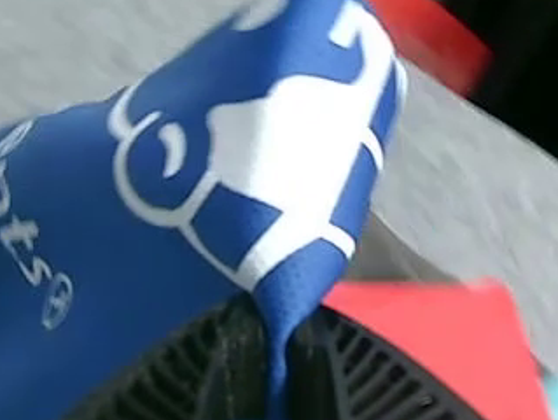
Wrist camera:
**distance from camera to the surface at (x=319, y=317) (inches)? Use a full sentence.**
The surface at (x=319, y=317) sits 4.8 inches from the camera.

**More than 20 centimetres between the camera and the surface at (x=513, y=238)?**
yes

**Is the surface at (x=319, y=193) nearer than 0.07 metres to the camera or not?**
no

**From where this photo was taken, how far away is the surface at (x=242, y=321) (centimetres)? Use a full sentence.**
The surface at (x=242, y=321) sits 11.9 centimetres from the camera.

